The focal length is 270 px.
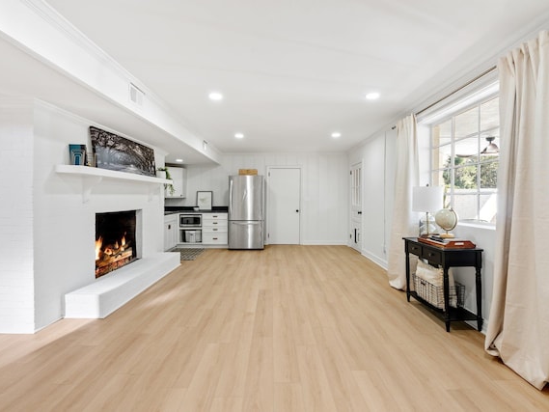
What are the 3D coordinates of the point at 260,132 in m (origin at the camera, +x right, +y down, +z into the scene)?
(-0.24, -1.31, 4.89)

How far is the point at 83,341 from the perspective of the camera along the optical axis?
2.25 metres

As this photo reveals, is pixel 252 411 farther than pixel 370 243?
No

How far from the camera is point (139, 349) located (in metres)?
2.13

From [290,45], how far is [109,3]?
1.21m

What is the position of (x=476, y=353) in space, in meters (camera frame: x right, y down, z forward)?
(1.53, 1.12, 2.09)

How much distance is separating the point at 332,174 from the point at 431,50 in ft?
15.7

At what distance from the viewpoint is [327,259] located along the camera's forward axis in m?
5.37

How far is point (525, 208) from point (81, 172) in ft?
11.9

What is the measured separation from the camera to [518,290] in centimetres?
189

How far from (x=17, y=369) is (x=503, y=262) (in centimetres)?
351

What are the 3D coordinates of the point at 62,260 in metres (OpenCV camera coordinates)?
(-2.05, 0.53, 2.64)

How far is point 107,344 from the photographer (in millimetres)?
2198

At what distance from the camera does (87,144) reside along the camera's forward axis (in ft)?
9.85

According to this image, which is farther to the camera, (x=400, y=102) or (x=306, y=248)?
(x=306, y=248)

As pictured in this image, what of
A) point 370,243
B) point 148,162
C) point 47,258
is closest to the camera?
point 47,258

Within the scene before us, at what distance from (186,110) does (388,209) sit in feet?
11.2

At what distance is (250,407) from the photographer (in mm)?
1534

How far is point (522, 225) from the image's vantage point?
73.8 inches

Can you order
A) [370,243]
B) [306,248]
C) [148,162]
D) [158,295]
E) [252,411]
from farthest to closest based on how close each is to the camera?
1. [306,248]
2. [370,243]
3. [148,162]
4. [158,295]
5. [252,411]

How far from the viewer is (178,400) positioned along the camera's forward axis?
159 centimetres

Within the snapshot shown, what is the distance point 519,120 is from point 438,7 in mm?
975

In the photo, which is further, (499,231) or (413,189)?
(413,189)
